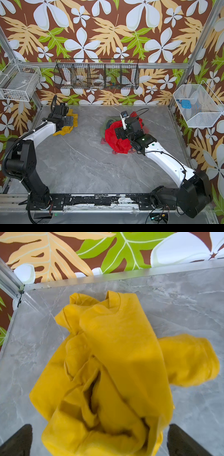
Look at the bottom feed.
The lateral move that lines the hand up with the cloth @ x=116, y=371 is 0.7 inches right.
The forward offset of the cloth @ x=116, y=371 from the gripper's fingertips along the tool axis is 1.7 inches.
